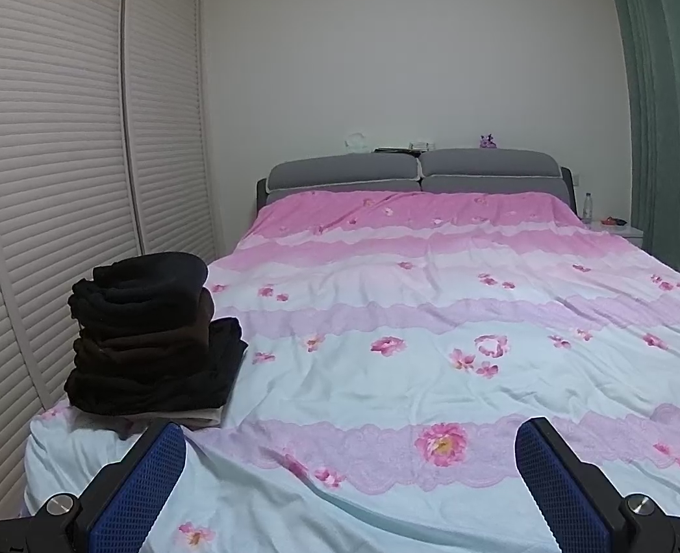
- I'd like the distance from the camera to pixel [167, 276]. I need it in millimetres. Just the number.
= 620
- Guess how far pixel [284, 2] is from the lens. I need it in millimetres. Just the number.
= 2262
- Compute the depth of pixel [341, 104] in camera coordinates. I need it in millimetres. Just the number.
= 2453
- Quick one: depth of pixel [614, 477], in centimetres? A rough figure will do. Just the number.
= 40
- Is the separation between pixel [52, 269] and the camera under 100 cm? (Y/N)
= N
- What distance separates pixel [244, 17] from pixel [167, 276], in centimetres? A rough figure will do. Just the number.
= 251
